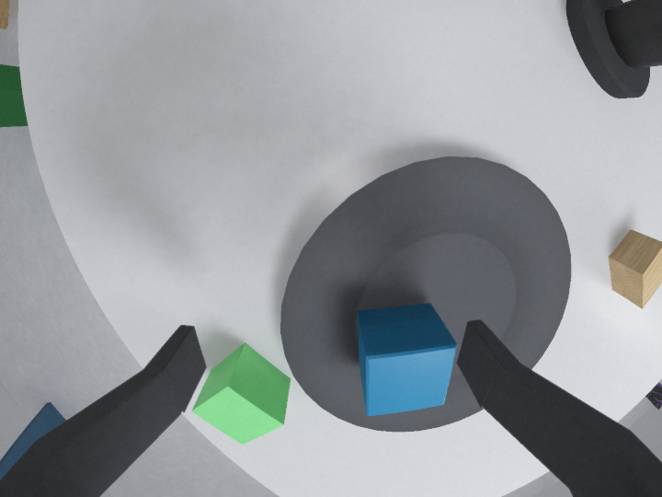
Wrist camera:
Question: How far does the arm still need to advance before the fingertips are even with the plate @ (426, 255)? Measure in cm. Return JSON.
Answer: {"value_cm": 5.0}

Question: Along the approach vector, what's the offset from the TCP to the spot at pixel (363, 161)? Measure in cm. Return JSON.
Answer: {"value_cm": 5.5}

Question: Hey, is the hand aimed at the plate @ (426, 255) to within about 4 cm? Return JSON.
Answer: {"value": false}

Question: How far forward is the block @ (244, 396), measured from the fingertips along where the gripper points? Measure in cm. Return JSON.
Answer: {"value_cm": 1.5}

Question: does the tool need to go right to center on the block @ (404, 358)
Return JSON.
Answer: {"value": true}

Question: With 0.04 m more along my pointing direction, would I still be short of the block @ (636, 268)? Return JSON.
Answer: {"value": false}

